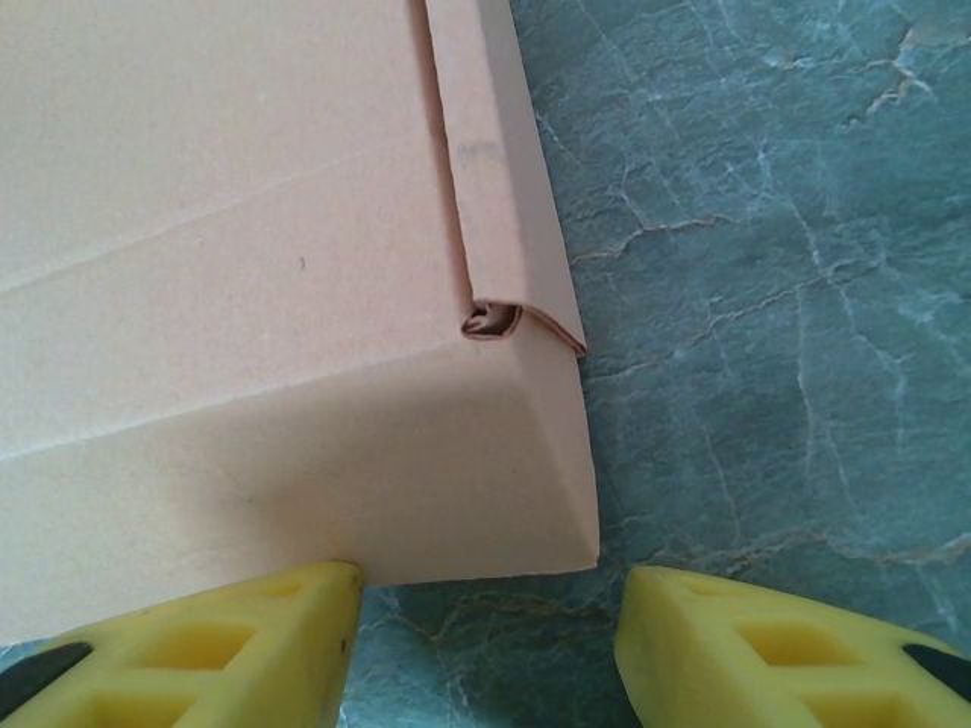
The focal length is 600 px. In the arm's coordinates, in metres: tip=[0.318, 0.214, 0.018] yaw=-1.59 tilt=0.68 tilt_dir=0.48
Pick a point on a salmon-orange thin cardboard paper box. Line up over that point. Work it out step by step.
Salmon-orange thin cardboard paper box: at (292, 322)
Where the gripper would land: (494, 582)
Gap right in the picture: about -0.016 m
Gap up in the picture: about 0.038 m
Picture right, in the arm's axes = (cos(yaw), sin(yaw)) = (cos(-1.59), sin(-1.59)) = (-0.019, -1.000)
Picture up, in the arm's axes = (-sin(yaw), cos(yaw)) = (1.000, -0.019)
Move = gap right * picture right + gap up * picture up = -0.016 * (-0.019, -1.000) + 0.038 * (1.000, -0.019) = (0.038, 0.015) m
Goal = tip + move = (0.318, 0.214) + (0.038, 0.015) = (0.356, 0.229) m
Length of the move = sqrt(0.038^2 + 0.015^2) = 0.041 m
Lined up already (within 0.02 m)? 0.041 >= 0.02, so no
